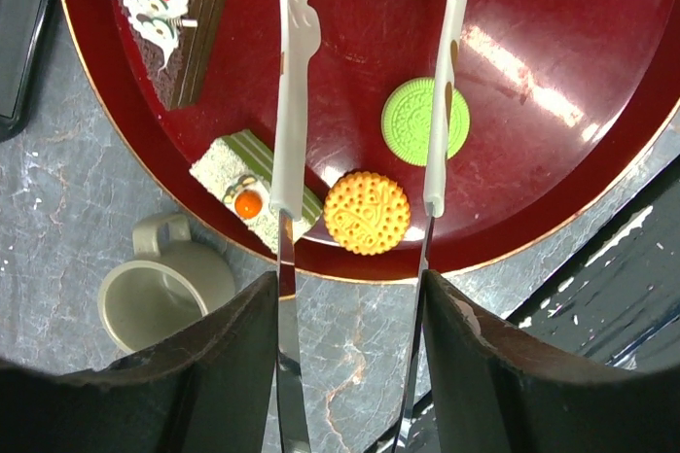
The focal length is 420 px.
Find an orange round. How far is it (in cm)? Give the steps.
Position in the image: (368, 204)
Edges: (324, 213), (410, 213)
Apparent size = 410 - 324 = 86 px
Physical size ≈ 4.8 cm
Distance = focal length · physical size / apparent size = 420 · 4.8 / 86 = 23.4 cm
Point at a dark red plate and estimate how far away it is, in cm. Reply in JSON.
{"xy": [580, 63], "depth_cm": 20.6}
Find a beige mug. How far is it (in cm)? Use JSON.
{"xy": [164, 289], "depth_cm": 27.4}
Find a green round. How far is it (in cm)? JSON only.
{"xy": [408, 107], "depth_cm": 21.5}
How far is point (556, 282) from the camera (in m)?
0.250
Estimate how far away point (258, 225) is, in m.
0.218
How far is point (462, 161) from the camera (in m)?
0.229
